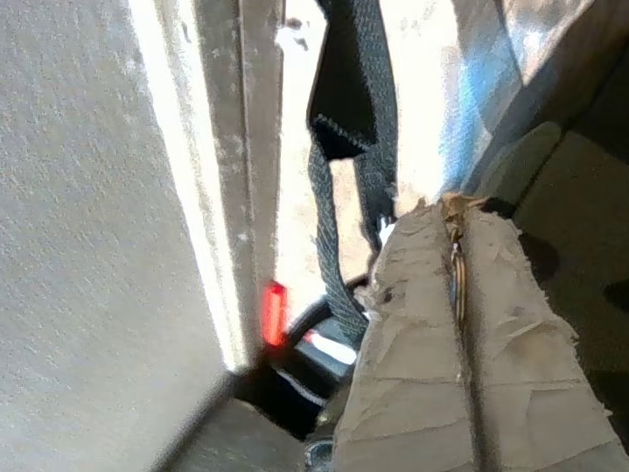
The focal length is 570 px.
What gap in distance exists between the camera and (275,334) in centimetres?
70.1

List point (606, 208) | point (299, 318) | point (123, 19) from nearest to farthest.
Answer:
1. point (606, 208)
2. point (123, 19)
3. point (299, 318)

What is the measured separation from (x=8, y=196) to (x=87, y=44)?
6.4cm

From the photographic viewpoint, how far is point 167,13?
0.754 feet

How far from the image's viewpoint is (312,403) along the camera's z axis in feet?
2.423

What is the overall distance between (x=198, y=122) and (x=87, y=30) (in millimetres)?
81

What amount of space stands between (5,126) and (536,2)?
19.2 cm

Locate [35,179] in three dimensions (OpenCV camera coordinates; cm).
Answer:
(-10.5, -2.1, 23.6)

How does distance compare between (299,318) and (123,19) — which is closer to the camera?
(123,19)

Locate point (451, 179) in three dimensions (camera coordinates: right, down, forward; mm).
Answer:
(80, -33, 322)

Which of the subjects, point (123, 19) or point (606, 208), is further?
point (123, 19)

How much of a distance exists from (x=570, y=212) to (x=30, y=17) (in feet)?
0.567

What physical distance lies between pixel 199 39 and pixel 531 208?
162 millimetres

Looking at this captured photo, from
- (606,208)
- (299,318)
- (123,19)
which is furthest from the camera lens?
(299,318)

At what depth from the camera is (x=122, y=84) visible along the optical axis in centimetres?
24.4

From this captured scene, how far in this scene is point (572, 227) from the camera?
141 mm

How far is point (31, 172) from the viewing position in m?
0.232

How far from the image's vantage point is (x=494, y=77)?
0.795 ft

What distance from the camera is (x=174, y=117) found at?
0.280 meters

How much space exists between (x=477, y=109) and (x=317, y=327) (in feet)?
1.173

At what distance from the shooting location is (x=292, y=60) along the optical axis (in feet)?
1.015

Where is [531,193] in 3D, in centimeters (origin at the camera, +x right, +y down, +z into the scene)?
(6.1, -1.2, 15.2)
